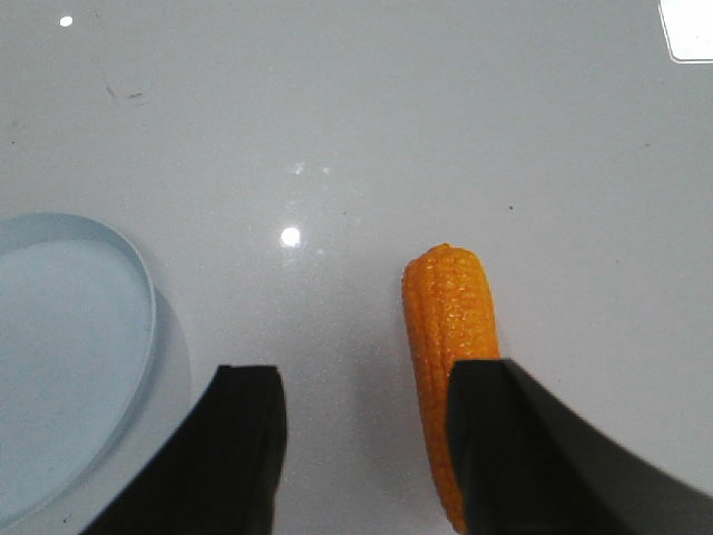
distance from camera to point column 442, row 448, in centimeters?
24.1 centimeters
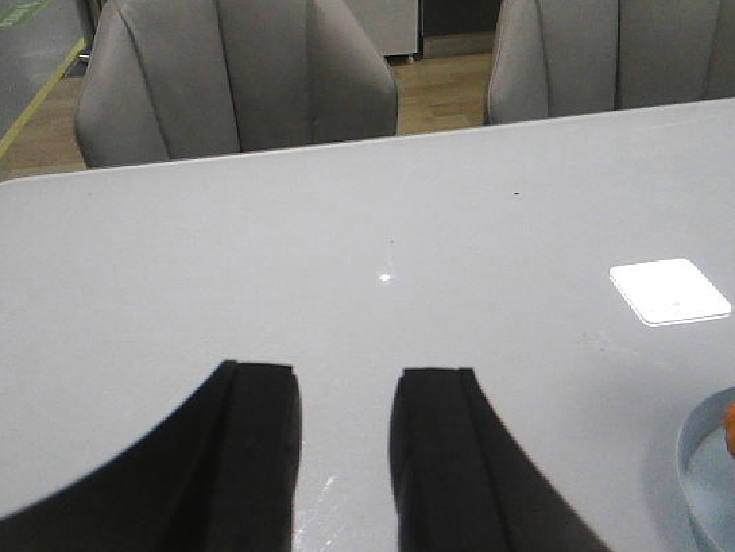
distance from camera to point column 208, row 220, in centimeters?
71.8 centimeters
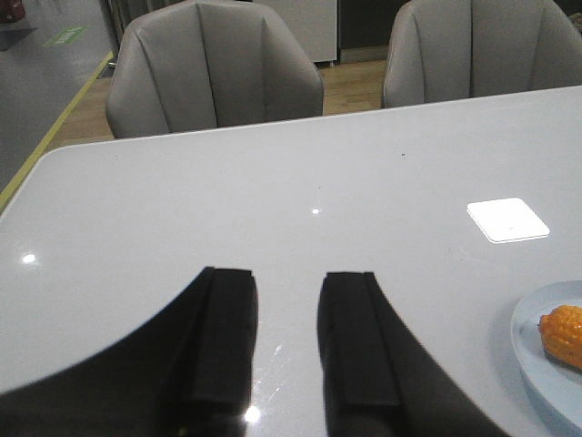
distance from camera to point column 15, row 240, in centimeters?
61.2 centimeters
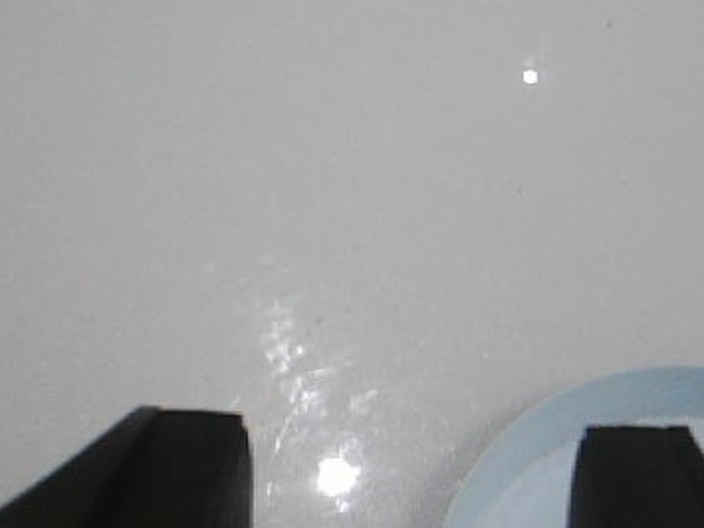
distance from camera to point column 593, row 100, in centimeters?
47.2 centimeters
